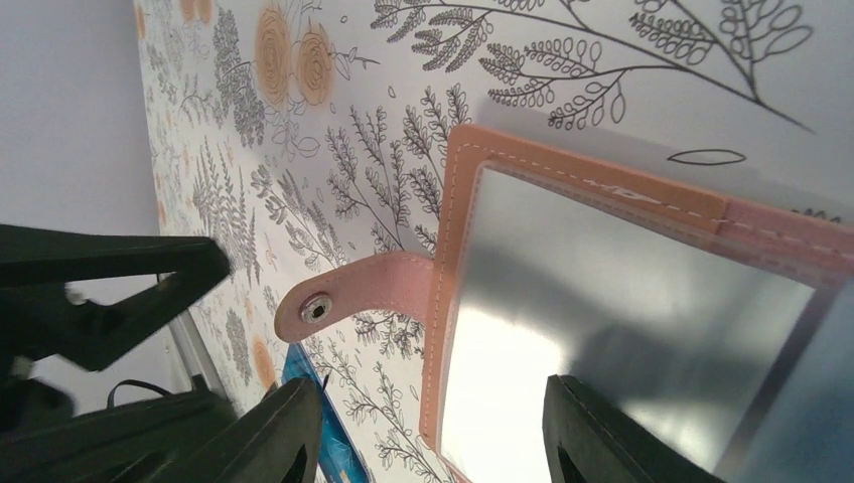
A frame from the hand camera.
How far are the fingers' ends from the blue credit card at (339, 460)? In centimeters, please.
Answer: approximately 14.3 cm
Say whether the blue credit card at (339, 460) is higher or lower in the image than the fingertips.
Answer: lower
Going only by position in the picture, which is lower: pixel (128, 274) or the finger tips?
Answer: the finger tips
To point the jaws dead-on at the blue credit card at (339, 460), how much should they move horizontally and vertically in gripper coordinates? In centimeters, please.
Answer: left: 4.8 cm / down: 11.4 cm
